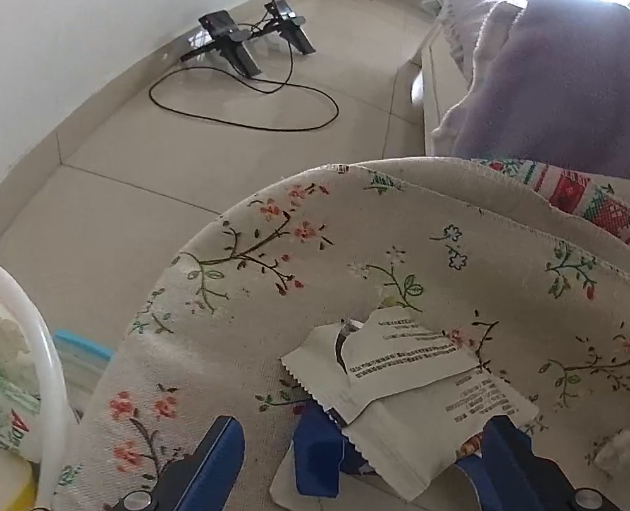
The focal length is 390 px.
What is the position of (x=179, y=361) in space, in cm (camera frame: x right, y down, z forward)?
(-5.3, 3.9, 14.0)

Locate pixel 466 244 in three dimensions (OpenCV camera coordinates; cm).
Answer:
(7.3, -0.7, 17.8)

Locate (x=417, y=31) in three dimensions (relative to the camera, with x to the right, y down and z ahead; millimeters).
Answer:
(513, -1280, 1866)

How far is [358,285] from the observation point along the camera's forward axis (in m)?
0.183

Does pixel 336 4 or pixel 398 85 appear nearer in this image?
pixel 398 85

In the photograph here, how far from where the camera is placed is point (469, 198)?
0.576 ft

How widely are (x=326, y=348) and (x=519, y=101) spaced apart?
154mm

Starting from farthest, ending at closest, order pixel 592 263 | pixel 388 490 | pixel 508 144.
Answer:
1. pixel 508 144
2. pixel 592 263
3. pixel 388 490

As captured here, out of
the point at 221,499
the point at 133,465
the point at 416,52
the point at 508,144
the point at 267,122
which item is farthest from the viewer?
the point at 416,52

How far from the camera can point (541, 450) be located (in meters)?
0.163

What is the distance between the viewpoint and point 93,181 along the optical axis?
22.91 inches

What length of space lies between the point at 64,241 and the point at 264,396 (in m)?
0.516

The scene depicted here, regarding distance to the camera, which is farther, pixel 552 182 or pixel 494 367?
pixel 494 367

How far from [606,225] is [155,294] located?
212 mm

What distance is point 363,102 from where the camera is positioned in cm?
103.3

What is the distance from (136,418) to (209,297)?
0.194 feet

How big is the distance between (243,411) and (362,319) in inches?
2.68

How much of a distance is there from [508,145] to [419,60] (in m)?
1.479

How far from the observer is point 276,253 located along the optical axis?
0.602 ft

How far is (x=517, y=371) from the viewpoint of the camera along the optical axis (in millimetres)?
179

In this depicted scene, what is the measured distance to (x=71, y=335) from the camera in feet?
1.341

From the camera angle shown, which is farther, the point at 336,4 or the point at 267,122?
the point at 336,4

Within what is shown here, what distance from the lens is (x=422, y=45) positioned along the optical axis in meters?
1.388
